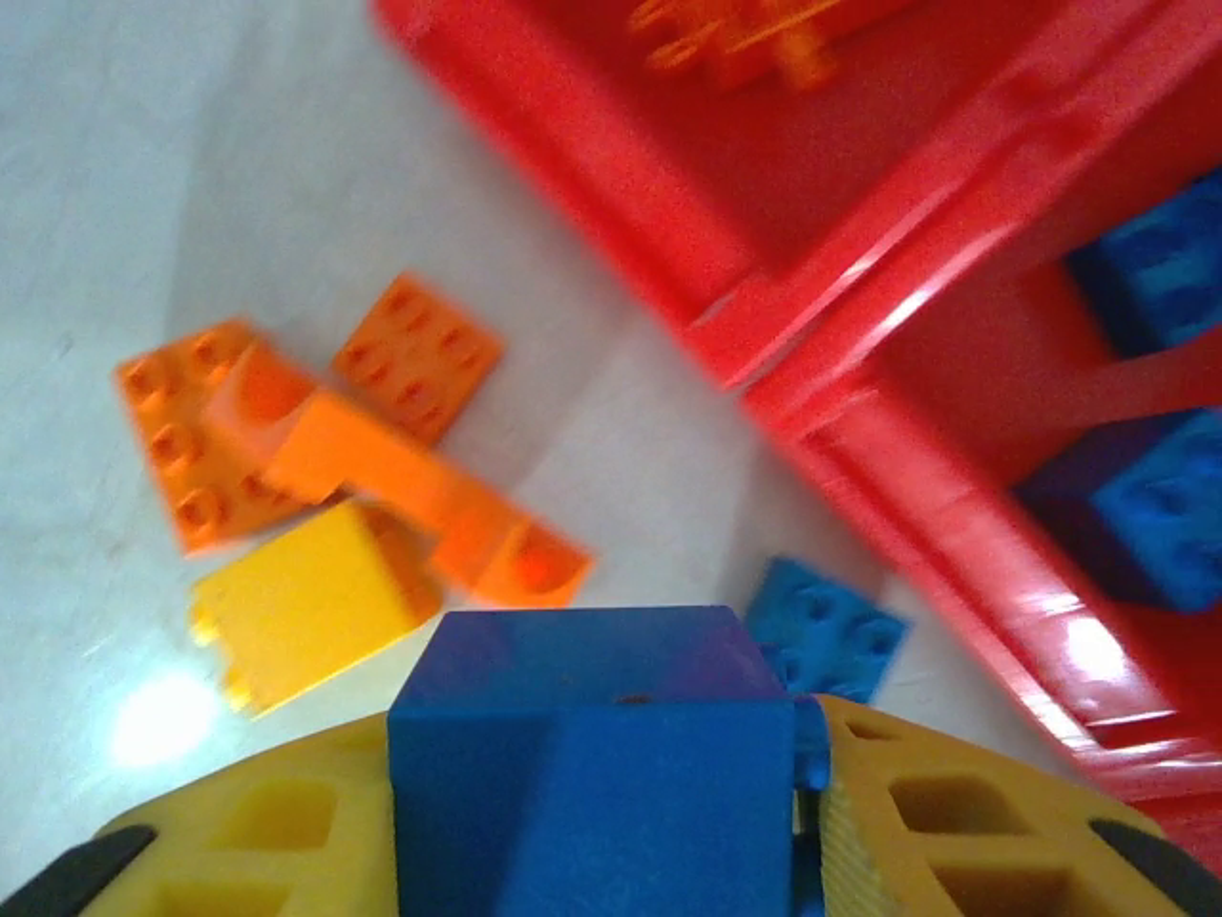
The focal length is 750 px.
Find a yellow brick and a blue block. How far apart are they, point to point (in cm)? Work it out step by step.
Yellow brick: at (329, 593), depth ≈ 15.8 cm
Blue block: at (829, 640), depth ≈ 17.0 cm
Gap across the image ≈ 11.0 cm
Depth gap = 17.0 − 15.8 = 1.2 cm
Straight-line distance = √(gap across the image² + depth gap²) = √(11.0² + 1.2²) = 11.1 cm
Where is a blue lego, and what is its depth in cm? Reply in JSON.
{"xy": [1131, 497], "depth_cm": 15.3}
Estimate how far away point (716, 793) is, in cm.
7.0
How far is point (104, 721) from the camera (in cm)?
18.5
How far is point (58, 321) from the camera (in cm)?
19.1
